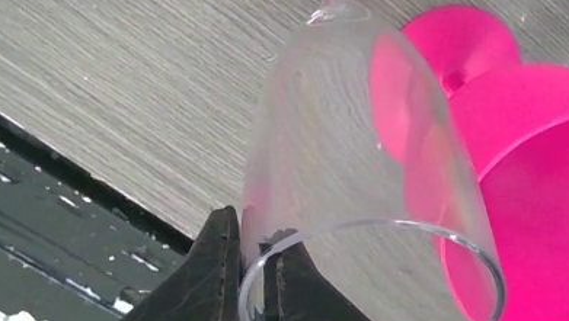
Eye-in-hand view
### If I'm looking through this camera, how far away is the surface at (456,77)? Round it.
0.33 meters

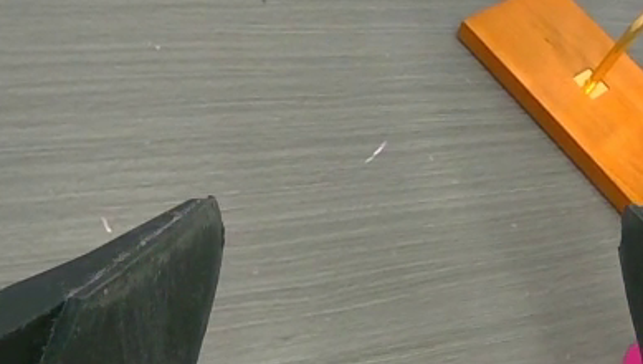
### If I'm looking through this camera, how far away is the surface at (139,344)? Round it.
0.12 meters

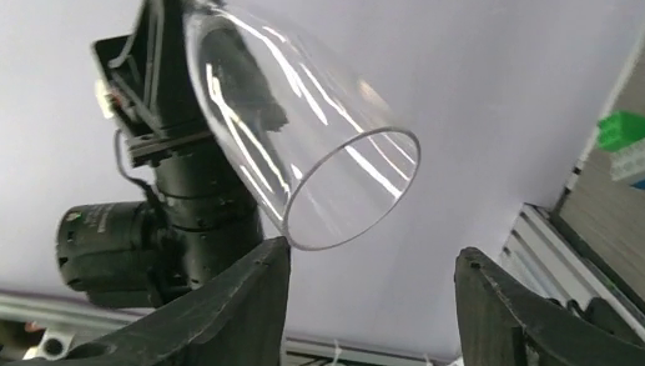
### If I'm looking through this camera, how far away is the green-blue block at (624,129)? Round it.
0.50 meters

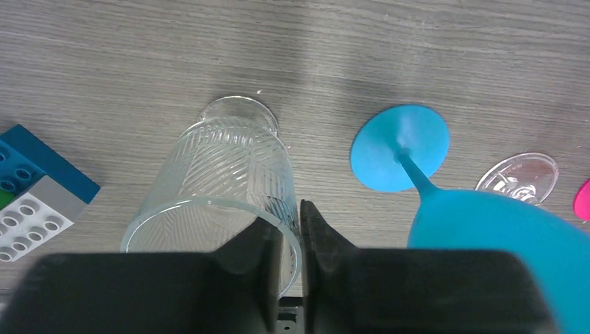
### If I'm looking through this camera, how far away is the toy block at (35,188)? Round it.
0.18 meters

